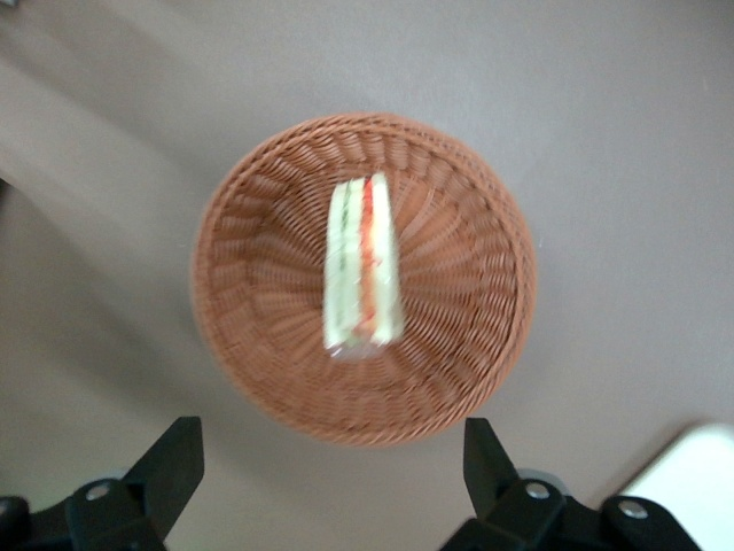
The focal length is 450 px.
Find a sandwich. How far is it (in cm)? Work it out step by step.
Position in the image: (364, 264)
Edge pixels: (325, 265), (397, 265)
Span in pixels = 397 - 325 = 72 px
True span: about 5.5 cm
Distance = focal length * true span / span in pixels = 450 * 5.5 / 72 = 34.4 cm
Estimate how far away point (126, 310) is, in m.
0.46
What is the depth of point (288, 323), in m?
0.43
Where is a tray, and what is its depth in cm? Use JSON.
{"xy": [693, 488], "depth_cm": 46.5}
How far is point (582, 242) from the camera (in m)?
0.41
